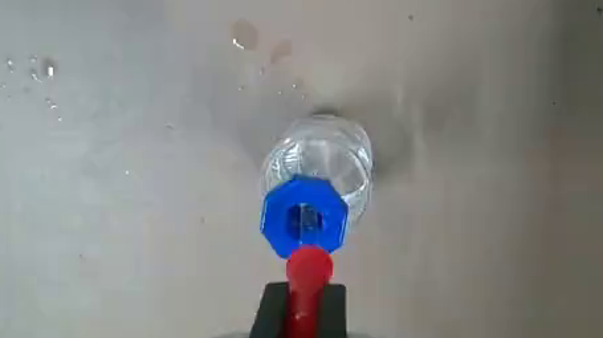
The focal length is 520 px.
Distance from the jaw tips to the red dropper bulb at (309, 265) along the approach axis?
roughly 0.005 m
